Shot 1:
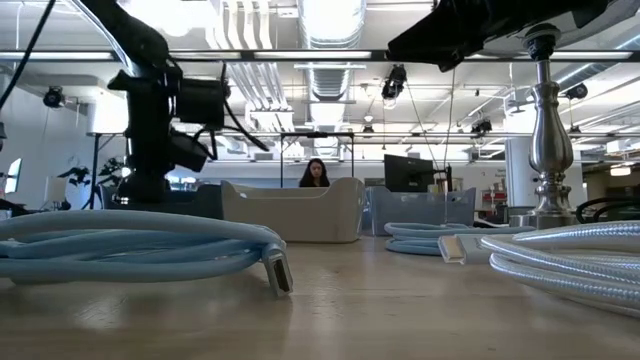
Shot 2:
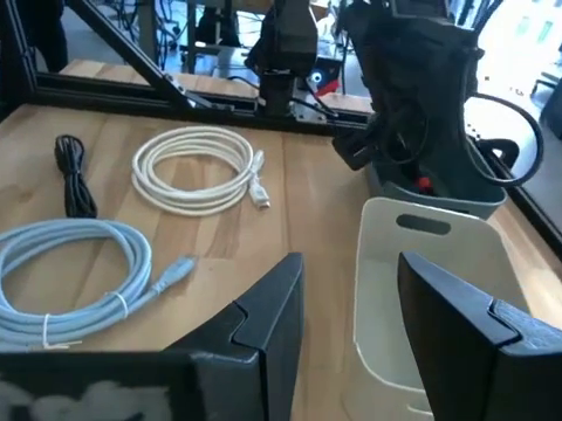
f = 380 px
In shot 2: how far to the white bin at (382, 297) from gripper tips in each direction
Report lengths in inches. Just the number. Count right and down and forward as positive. 1.9, 6.5, 9.3
